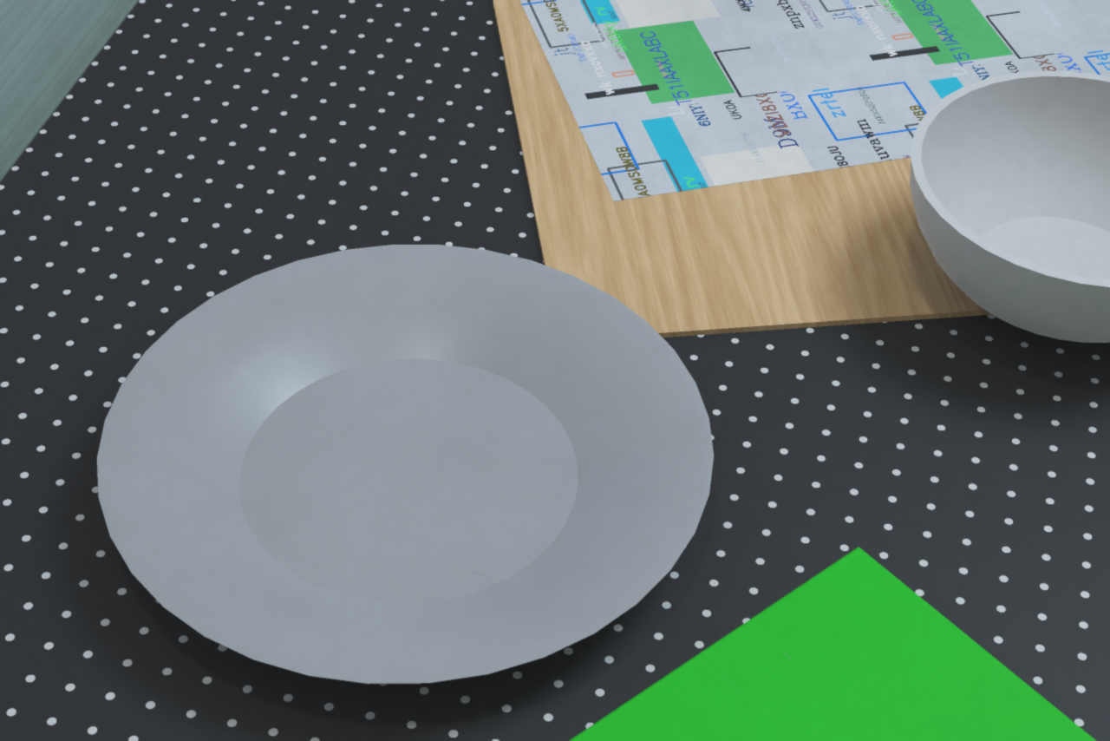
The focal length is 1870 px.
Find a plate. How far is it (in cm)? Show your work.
Location: (405, 463)
Endpoints: (97, 464), (712, 464)
Size in the image = 712 - 97 = 615 px
Actual size: about 15.8 cm
Depth = focal length * actual size / size in the image = 1870 * 15.8 / 615 = 48.0 cm
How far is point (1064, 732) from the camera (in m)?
0.423
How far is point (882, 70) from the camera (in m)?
0.649
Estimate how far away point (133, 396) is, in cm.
49.8
